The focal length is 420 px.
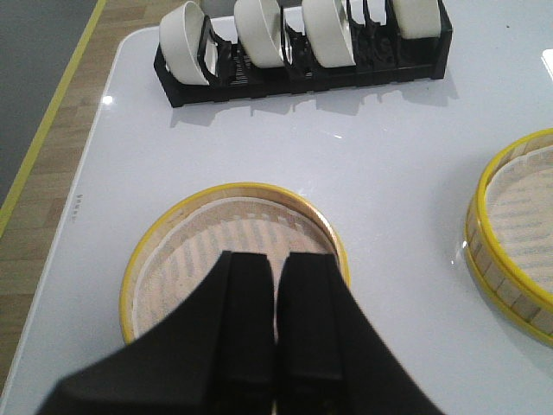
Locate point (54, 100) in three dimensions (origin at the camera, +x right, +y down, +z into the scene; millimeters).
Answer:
(-1045, -412, 2009)

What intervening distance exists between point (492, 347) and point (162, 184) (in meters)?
0.42

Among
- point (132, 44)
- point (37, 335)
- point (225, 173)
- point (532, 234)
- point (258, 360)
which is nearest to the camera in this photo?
point (258, 360)

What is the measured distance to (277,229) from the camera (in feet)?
1.52

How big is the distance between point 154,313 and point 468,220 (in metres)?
0.33

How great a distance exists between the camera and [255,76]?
620mm

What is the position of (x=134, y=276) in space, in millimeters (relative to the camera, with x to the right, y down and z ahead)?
(-144, 88, 428)

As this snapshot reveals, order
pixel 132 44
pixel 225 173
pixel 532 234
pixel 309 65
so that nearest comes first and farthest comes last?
pixel 532 234 → pixel 225 173 → pixel 309 65 → pixel 132 44

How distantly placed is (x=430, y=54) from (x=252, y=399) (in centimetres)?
59.0

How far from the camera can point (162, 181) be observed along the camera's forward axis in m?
0.57

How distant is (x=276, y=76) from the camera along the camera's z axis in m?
0.61

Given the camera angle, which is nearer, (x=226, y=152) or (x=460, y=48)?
(x=226, y=152)

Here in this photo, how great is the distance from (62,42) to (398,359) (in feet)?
7.94

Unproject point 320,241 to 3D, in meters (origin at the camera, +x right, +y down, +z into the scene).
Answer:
(0.045, 0.055, 0.439)

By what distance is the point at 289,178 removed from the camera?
1.769 ft

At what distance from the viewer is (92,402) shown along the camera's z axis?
0.195ft

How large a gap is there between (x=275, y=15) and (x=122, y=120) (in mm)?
277

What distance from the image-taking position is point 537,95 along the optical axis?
55.4 centimetres

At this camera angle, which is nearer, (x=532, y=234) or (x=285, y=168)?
(x=532, y=234)

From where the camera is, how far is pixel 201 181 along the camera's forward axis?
0.56m

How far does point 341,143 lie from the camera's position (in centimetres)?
56.0

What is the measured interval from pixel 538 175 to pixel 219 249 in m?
0.35
